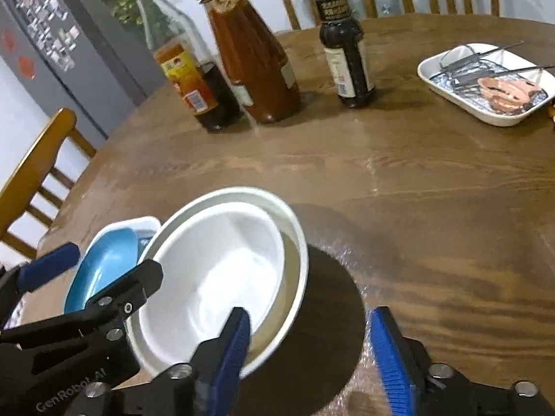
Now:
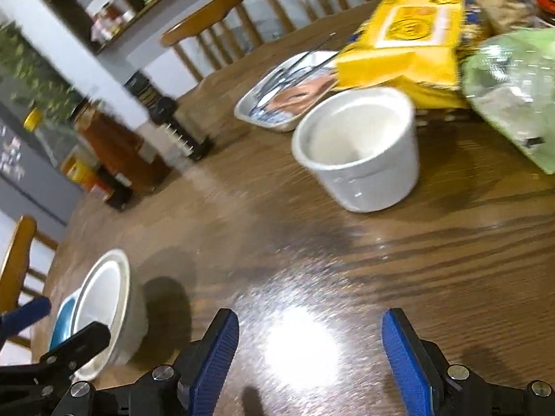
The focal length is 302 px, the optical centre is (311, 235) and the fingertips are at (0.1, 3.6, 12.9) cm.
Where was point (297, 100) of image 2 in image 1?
[500, 96]
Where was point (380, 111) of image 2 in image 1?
out of view
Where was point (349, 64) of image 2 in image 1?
out of view
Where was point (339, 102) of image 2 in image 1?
out of view
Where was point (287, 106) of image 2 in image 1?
[487, 95]
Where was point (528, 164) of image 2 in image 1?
out of view
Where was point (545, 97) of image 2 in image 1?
out of view
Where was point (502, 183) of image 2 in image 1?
out of view
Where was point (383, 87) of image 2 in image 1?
out of view
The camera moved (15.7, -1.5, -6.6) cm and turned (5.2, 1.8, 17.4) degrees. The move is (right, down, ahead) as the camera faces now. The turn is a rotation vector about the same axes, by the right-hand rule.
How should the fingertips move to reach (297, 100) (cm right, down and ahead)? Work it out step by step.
Same point in image 1: (500, 96)
Lens distortion: too large to triangulate
Depth ≈ 31.4 cm
Right of the camera ≈ -1.6 cm
Down from the camera ≈ -15.2 cm
From the fingertips = (right, down, depth) - fingertips = (-1.6, -15.2, 31.4) - (0.1, 3.6, 12.9) = (-1.7, -18.8, 18.5) cm
Between the fingers? no
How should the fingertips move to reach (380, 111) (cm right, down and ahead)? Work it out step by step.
Same point in image 1: out of view, so can't triangulate
Depth ≈ 20.6 cm
Right of the camera ≈ 5.1 cm
Down from the camera ≈ -9.3 cm
From the fingertips = (right, down, depth) - fingertips = (5.1, -9.3, 20.6) - (0.1, 3.6, 12.9) = (5.0, -12.9, 7.7) cm
Between the fingers? no
